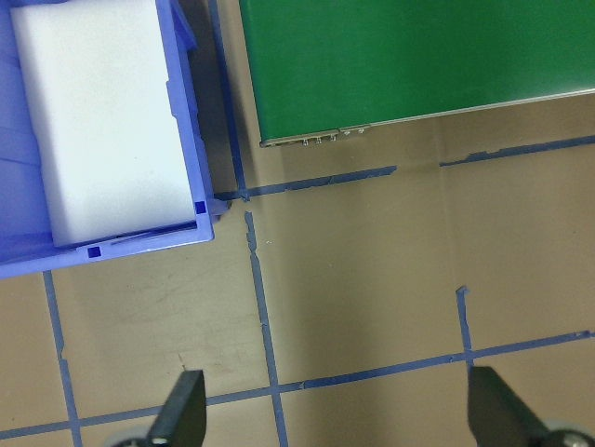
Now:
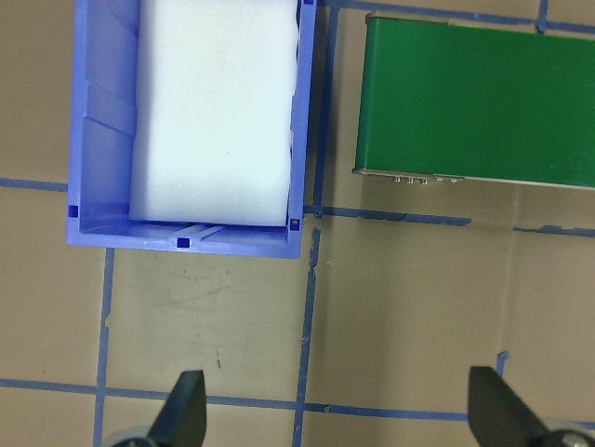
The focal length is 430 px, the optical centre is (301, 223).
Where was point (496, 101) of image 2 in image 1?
[381, 41]
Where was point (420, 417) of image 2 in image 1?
[396, 371]
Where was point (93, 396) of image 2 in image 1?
[68, 430]
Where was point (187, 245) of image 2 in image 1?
[99, 253]
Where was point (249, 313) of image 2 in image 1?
[202, 311]
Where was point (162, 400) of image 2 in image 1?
[136, 418]
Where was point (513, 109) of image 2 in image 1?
[400, 45]
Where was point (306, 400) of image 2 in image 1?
[279, 383]
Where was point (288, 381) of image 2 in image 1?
[257, 368]
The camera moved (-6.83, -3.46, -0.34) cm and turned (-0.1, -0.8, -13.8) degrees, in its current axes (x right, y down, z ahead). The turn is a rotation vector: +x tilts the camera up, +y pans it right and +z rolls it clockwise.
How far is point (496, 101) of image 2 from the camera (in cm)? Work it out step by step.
Same point in image 1: (381, 41)
Lens distortion: small
Corrected for the turn = (381, 41) rotated by (0.1, 0.8, 13.8) degrees = (429, 65)
Shift in x = 429 − 496 = -67 px
Pixels from centre = 429 − 301 = 128 px
Depth = (focal length × move right − pixels from centre × move ahead) / shift = (430 × (-6.83) − 128 × (-0.34)) / (-67) = (-2936.9 − (-43.52)) / (-67) = -2893.38 / (-67) = 43.2 cm
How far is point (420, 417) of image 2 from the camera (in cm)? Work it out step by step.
Same point in image 1: (396, 371)
Lens distortion: small
Corrected for the turn = (396, 371) rotated by (0.1, 0.8, 13.8) degrees = (364, 390)
Shift in x = 364 − 420 = -56 px
Pixels from centre = 364 − 301 = 63 px
Depth = (focal length × move right − pixels from centre × move ahead) / shift = (430 × (-6.83) − 63 × (-0.34)) / (-56) = (-2936.9 − (-21.42)) / (-56) = -2915.48 / (-56) = 52.1 cm
